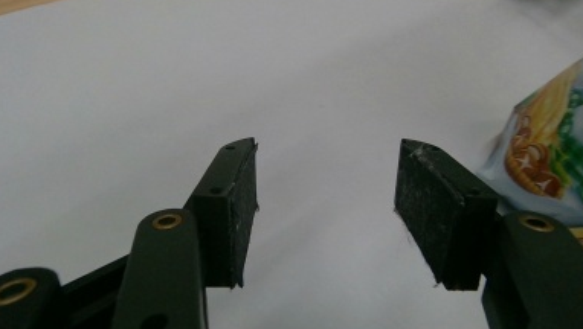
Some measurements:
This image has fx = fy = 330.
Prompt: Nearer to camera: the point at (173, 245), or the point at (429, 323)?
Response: Comparing the point at (173, 245) and the point at (429, 323), the smaller distance from the camera belongs to the point at (173, 245).

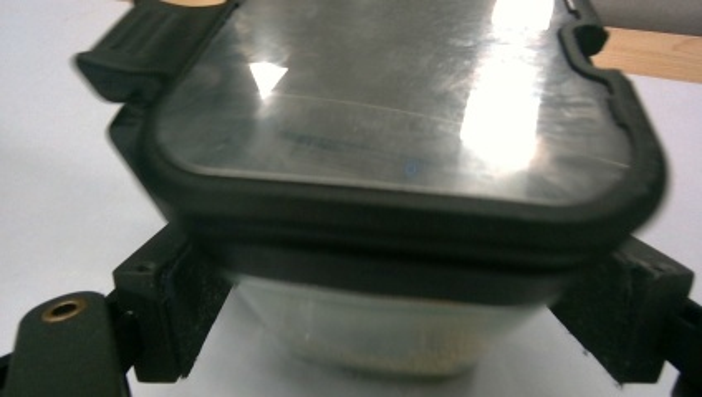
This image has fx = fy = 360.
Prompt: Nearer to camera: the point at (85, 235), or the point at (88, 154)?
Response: Comparing the point at (85, 235) and the point at (88, 154), the smaller distance from the camera belongs to the point at (85, 235).

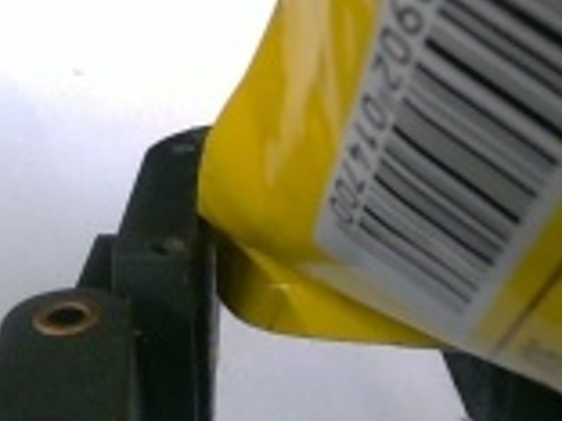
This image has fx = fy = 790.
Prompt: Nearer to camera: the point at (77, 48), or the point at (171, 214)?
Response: Comparing the point at (77, 48) and the point at (171, 214), the smaller distance from the camera belongs to the point at (171, 214).

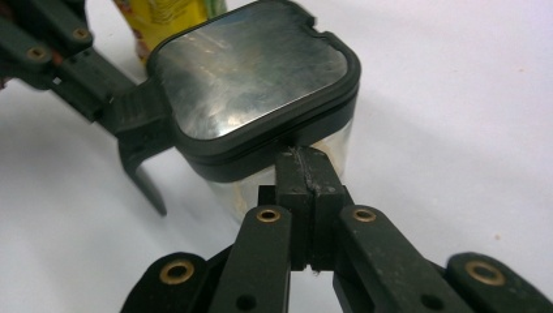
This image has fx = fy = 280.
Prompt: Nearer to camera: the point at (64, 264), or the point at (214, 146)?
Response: Comparing the point at (64, 264) and the point at (214, 146), the smaller distance from the camera belongs to the point at (214, 146).

